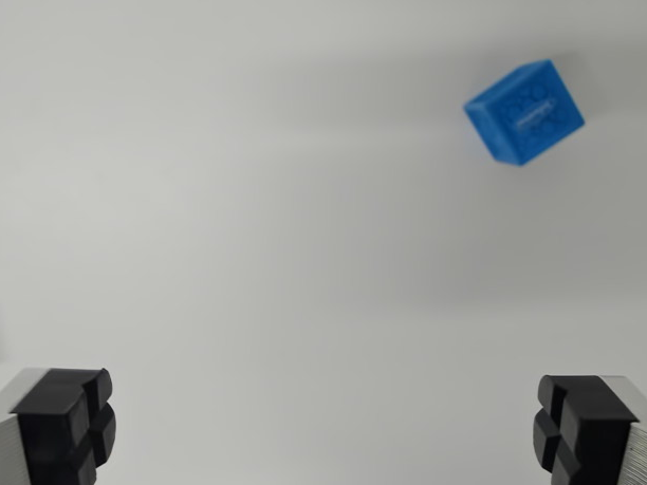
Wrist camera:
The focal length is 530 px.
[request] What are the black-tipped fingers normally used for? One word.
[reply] Gripping
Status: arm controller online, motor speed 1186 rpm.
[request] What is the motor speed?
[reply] The motor speed is 1186 rpm.
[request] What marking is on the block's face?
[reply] It has a raised pattern of rounded shapes with a paler strip across the middle.
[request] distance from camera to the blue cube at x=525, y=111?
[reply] 37.9 cm
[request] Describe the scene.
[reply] A blue block sits on a plain, light grey surface toward the upper right. Black gripper fingers show at the bottom left and bottom right corners. Soft shadows fall across the surface.
